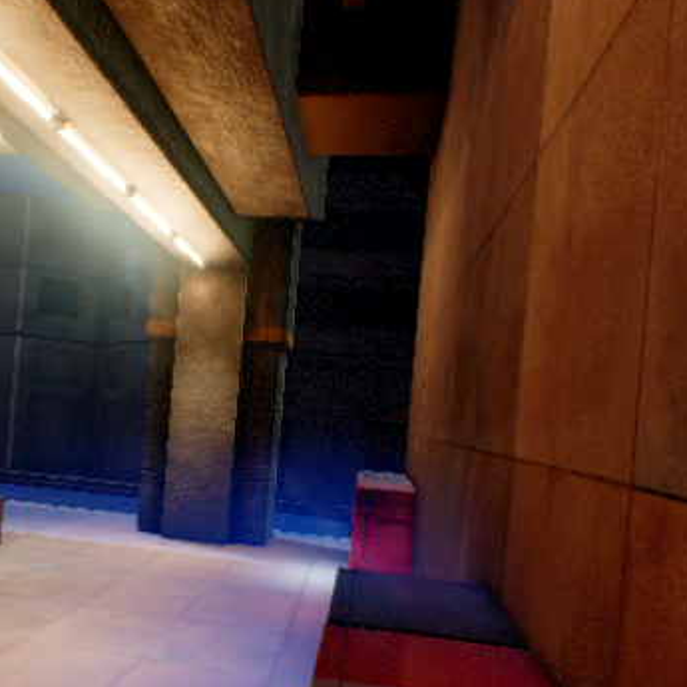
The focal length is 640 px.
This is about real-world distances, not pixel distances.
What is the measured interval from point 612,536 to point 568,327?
3.06ft

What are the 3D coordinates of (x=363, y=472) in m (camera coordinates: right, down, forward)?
(0.32, 2.41, 11.62)

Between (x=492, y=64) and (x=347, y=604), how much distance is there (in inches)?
172

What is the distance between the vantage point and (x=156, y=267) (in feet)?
48.1

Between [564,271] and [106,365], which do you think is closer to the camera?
[564,271]

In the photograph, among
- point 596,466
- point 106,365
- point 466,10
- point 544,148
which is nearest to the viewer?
point 596,466

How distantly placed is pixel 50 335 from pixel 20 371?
6.76ft

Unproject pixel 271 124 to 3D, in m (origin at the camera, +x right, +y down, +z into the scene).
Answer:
(-1.02, -2.87, 8.89)

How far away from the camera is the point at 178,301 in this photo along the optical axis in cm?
1446

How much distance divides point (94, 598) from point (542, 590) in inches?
318

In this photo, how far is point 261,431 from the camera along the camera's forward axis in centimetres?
1409

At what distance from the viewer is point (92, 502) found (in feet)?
64.2

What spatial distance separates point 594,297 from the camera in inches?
93.5

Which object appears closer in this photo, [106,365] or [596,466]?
[596,466]

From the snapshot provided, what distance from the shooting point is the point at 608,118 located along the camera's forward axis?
8.10 ft

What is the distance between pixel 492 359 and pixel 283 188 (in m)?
7.81

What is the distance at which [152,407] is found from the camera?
14254 mm

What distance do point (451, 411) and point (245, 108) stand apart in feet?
16.2

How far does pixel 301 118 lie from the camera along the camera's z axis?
34.7 feet

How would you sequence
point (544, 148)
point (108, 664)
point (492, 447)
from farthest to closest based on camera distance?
point (108, 664) → point (492, 447) → point (544, 148)

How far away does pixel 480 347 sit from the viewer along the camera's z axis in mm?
4670

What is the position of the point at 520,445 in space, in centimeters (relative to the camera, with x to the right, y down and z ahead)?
(83, 51, 319)

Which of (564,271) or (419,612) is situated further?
(419,612)
